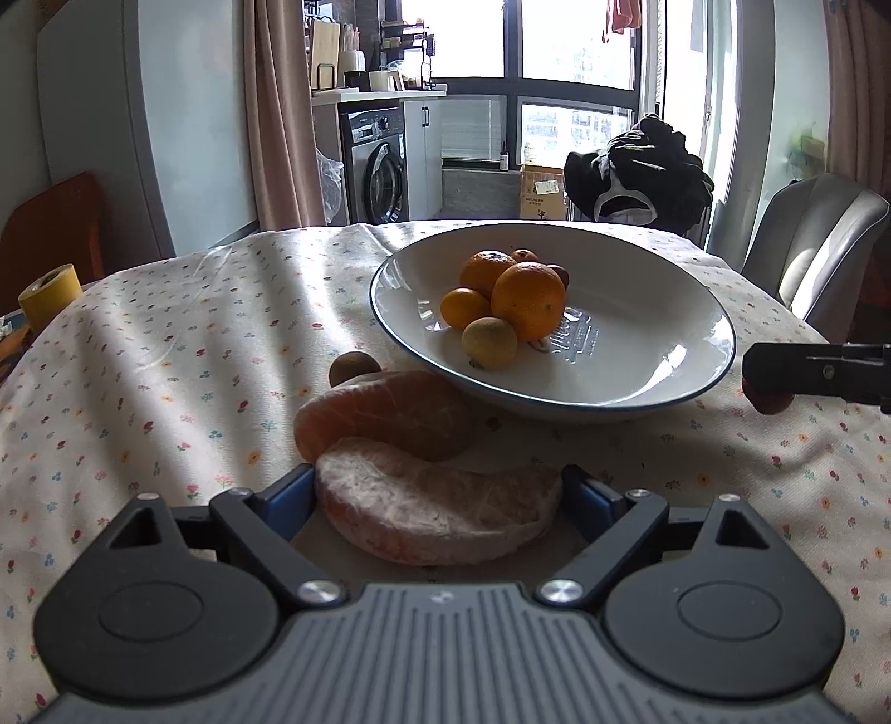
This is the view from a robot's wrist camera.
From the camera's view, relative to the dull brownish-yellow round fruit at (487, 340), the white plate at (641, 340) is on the right.
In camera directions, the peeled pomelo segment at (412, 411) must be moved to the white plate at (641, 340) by 13.5 centimetres to the right, 3.5 centimetres up and 6.9 centimetres forward.
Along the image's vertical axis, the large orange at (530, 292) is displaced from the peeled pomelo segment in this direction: up.
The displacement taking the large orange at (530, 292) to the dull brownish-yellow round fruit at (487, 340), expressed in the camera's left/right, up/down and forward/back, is 2.3 centimetres to the left, 2.5 centimetres down and 0.5 centimetres back.
